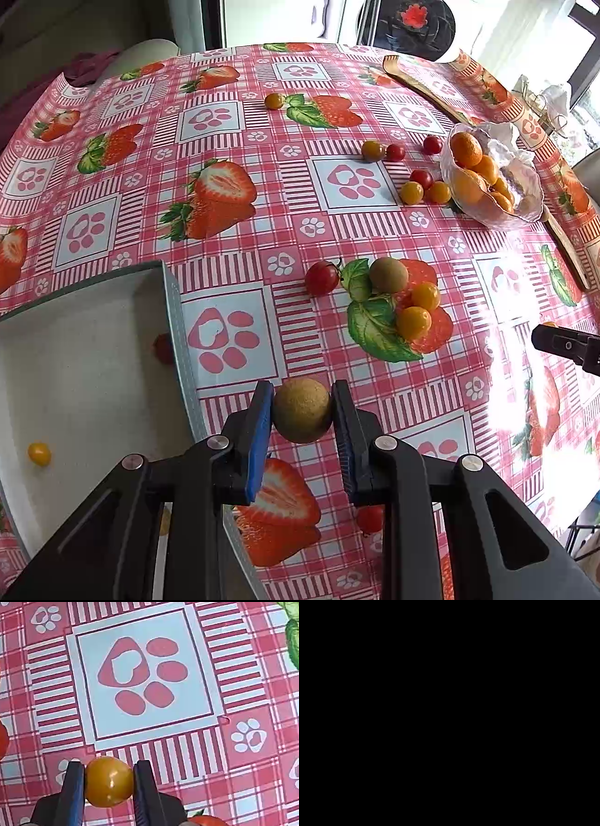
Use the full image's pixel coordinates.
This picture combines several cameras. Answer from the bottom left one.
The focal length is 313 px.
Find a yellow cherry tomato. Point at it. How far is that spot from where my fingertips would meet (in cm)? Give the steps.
Where the fingertips would meet: pixel (109, 779), depth ≈ 12.9 cm
Yellow cherry tomato: pixel (109, 781), depth ≈ 11.3 cm
Ahead = object depth − fingertip depth = 11.3 − 12.9 = -1.6 cm
Right of the fingertips ≈ 0.0 cm
Down from the fingertips ≈ -0.4 cm
Straight-line distance = √(ahead² + right² + down²) = √((-1.6)² + 0.0² + (-0.4)²) = 1.6 cm
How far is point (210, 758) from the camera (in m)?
0.155
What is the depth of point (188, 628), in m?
0.168
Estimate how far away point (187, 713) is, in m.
0.161
